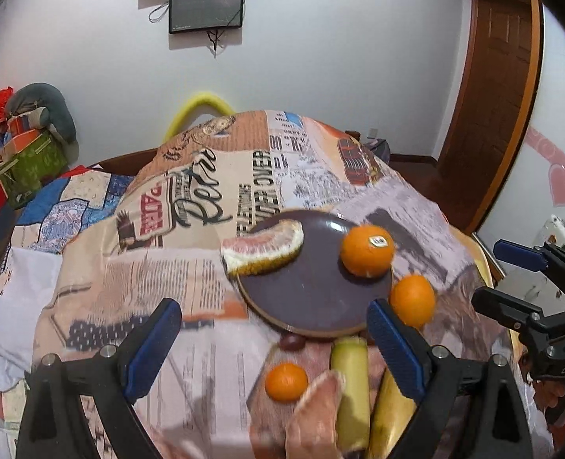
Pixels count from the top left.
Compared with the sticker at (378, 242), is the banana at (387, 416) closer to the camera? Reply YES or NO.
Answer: YES
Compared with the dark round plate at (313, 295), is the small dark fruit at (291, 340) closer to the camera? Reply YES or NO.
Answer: YES
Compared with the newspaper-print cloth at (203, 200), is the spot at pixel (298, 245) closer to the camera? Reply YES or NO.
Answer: YES
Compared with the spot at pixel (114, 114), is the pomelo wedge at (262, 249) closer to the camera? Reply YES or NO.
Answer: YES
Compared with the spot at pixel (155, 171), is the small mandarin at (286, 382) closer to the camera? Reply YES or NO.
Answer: YES
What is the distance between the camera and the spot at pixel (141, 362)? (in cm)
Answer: Around 6.3 cm
